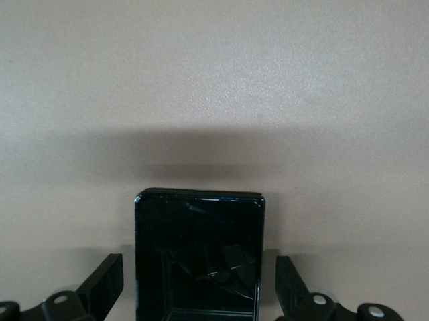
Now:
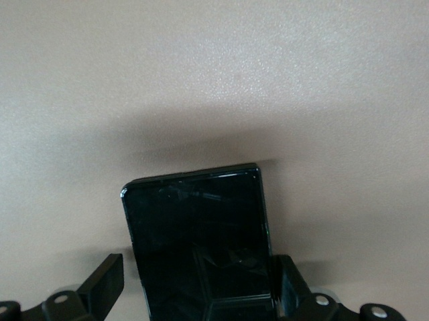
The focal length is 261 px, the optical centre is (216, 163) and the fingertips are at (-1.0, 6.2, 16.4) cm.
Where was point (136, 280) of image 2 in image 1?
[129, 282]
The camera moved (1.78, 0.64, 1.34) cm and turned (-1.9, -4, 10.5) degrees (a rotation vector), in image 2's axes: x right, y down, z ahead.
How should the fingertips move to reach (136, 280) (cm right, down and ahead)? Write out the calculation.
In image 1: (129, 282)
Lens distortion: small
Without the rotation = (129, 282) rotated by (1.9, 4, -10.5) degrees = (171, 281)
Shift in x = 171 - 136 = 35 px
Pixels from centre = 171 - 216 = -45 px
Depth = (focal length * move right - pixels from centre * move ahead) / shift = (261 * 1.78 - (-45) * 1.34) / 35 = (464.58 - (-60.3)) / 35 = 524.88 / 35 = 15.0 cm
Right of the camera = (x - centre x) * depth / focal length = (136 - 216) * 15.0 / 261 = -4.6 cm
Down from the camera = (y - centre y) * depth / focal length = (280 - 163) * 15.0 / 261 = 6.7 cm
From the fingertips = (right, down, depth) - fingertips = (-4.6, 6.7, 15.0) - (-1.0, 6.2, 16.4) = (-3.6, 0.5, -1.4) cm
If I closed now, would that point be between the fingertips? maybe
